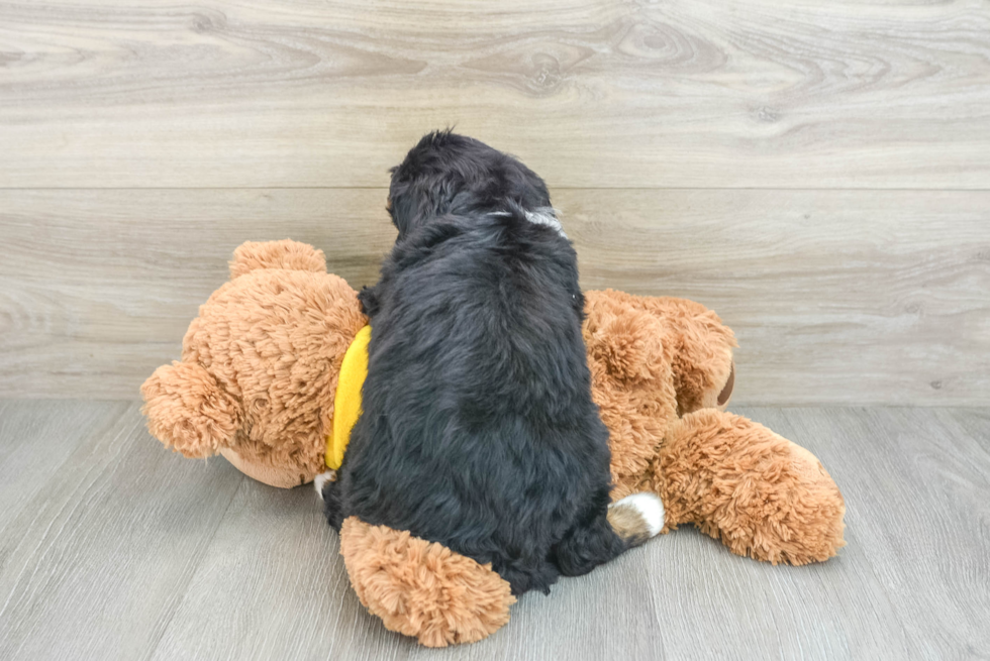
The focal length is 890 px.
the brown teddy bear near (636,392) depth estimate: 612 mm
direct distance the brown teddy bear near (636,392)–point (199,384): 288 mm
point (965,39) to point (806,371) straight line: 285 mm
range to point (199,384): 548 mm
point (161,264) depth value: 729 mm
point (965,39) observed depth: 661 mm
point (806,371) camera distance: 766 mm
